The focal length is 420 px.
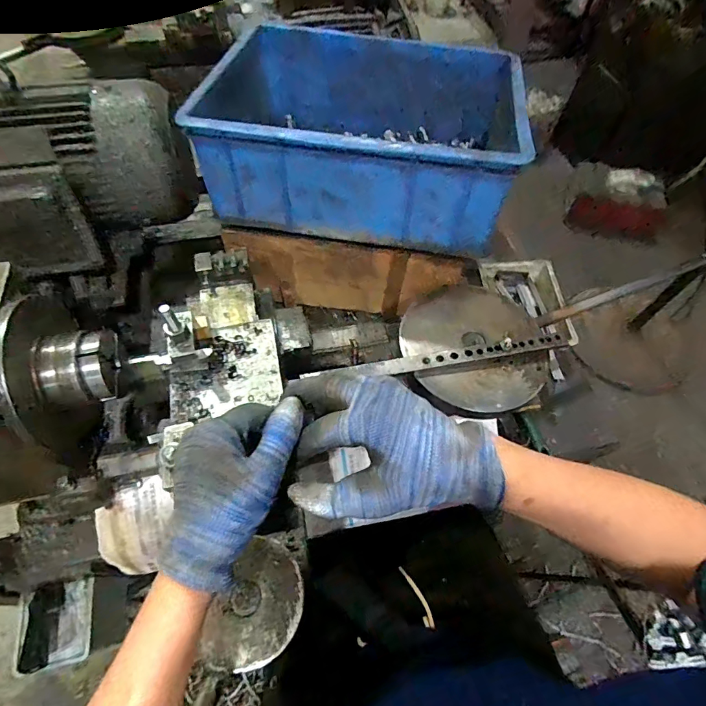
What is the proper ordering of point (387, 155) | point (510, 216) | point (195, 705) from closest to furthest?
1. point (195, 705)
2. point (387, 155)
3. point (510, 216)

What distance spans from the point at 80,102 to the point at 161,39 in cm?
63.8

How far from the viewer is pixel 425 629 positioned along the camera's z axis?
1.550 ft

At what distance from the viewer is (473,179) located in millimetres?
473

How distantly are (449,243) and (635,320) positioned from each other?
1.490m

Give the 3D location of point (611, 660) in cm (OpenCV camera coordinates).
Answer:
(65.6, 78.1, 106.4)

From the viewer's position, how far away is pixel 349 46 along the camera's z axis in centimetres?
62.7

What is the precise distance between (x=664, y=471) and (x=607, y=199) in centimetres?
122.7

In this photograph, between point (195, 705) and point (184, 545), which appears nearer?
point (184, 545)

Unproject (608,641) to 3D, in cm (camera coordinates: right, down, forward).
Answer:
(65.8, 74.3, 107.8)

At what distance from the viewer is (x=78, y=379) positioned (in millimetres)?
385

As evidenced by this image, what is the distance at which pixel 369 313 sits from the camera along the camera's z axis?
72.0 cm

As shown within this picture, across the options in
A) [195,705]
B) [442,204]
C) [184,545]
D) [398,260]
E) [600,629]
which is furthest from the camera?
[600,629]

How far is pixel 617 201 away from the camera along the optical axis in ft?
6.337

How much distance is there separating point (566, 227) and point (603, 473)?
2.074 metres

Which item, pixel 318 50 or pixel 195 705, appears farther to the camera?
pixel 318 50

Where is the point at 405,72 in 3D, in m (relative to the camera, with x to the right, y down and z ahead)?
(0.081, -0.432, 0.645)

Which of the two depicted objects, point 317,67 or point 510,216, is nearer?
point 317,67

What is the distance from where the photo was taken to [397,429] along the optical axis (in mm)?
255

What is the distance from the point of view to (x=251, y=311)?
1.741 feet

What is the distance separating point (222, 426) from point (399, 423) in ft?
0.375

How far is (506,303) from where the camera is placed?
0.582 metres

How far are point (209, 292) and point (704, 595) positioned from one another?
0.549m
